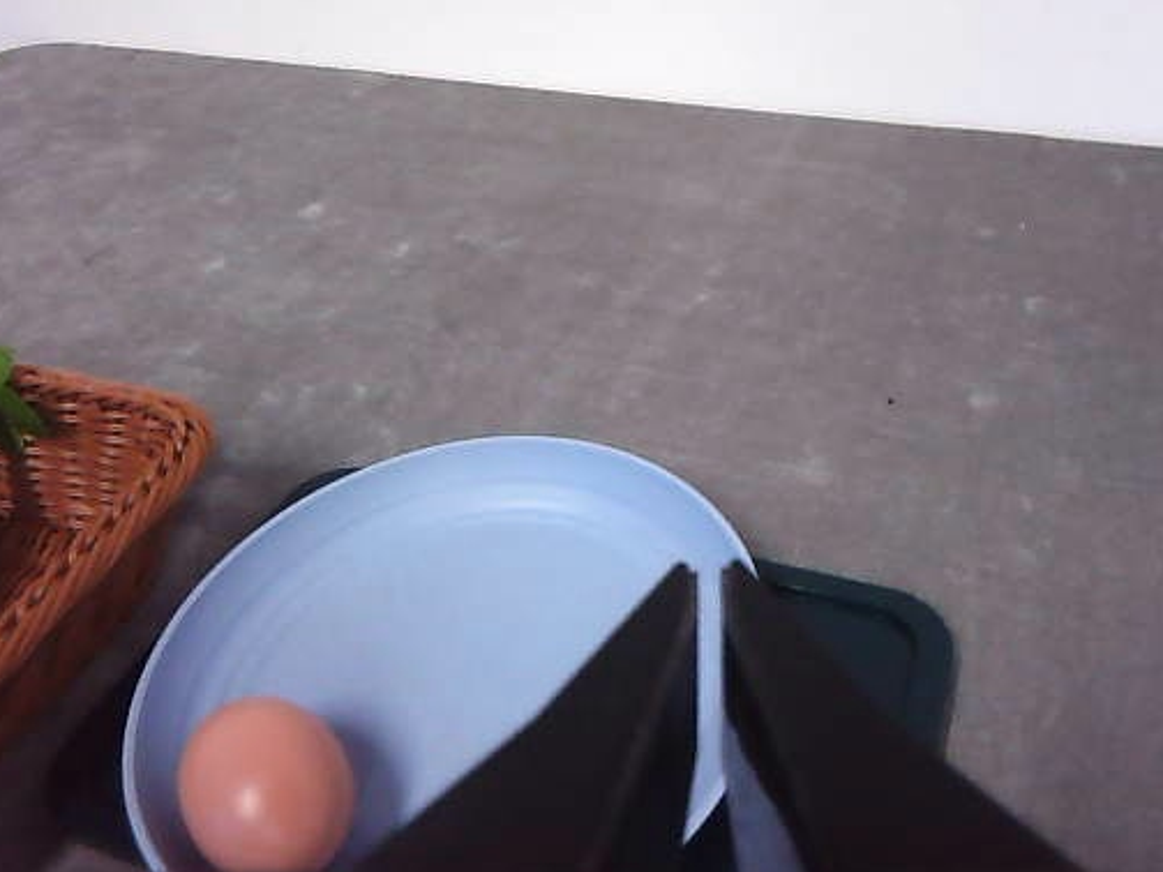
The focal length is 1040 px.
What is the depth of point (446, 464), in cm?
41.2
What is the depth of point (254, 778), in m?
0.284
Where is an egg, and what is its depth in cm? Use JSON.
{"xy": [266, 787], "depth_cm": 28.3}
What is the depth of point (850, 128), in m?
0.712
